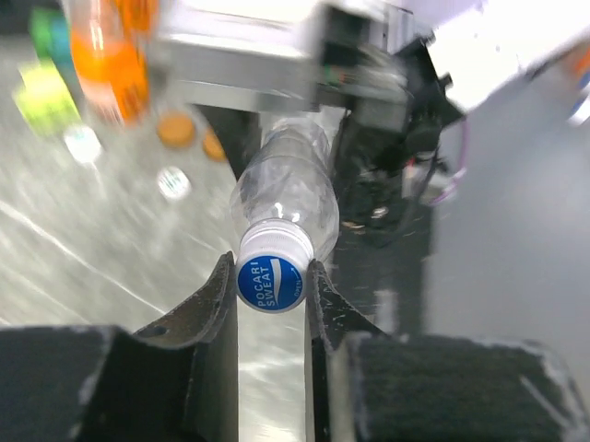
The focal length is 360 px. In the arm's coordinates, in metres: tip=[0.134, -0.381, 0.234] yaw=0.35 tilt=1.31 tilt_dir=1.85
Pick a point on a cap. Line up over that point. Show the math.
Cap: at (275, 255)
Where the gripper would land: (279, 266)
Offset right in the image ≈ -0.006 m
Offset up in the image ≈ -0.001 m
Image right, in the arm's axes = (cos(yaw), sin(yaw)) = (cos(0.35), sin(0.35)) = (0.939, 0.343)
Image up, in the arm's axes = (-sin(yaw), cos(yaw)) = (-0.343, 0.939)
Move = offset right * image right + offset up * image up = -0.006 * (0.939, 0.343) + (-0.001) * (-0.343, 0.939) = (-0.005, -0.003) m
New position = tip + move = (0.134, -0.381) + (-0.005, -0.003) = (0.129, -0.384) m
Distance to move = sqrt((-0.005)^2 + (-0.003)^2) = 0.006 m
Lined up before moving (within 0.02 m)? 0.006 < 0.02, so yes
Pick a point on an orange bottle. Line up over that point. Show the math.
Orange bottle: at (112, 69)
Where the gripper would land: (279, 266)
Offset right in the image ≈ -0.133 m
Offset up in the image ≈ 0.215 m
Image right, in the arm's axes = (cos(yaw), sin(yaw)) = (cos(0.35), sin(0.35)) = (0.939, 0.343)
Image up, in the arm's axes = (-sin(yaw), cos(yaw)) = (-0.343, 0.939)
Move = offset right * image right + offset up * image up = -0.133 * (0.939, 0.343) + 0.215 * (-0.343, 0.939) = (-0.199, 0.156) m
New position = tip + move = (0.134, -0.381) + (-0.199, 0.156) = (-0.065, -0.225) m
Distance to move = sqrt((-0.199)^2 + 0.156^2) = 0.253 m
Lined up before moving (within 0.02 m)? 0.253 >= 0.02, so no
